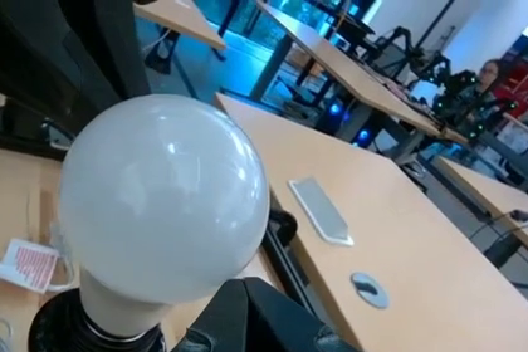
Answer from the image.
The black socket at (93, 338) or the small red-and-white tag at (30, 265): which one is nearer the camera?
the black socket
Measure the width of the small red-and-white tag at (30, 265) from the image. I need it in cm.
5.2 cm
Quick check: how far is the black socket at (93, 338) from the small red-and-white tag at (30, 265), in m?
0.303 m
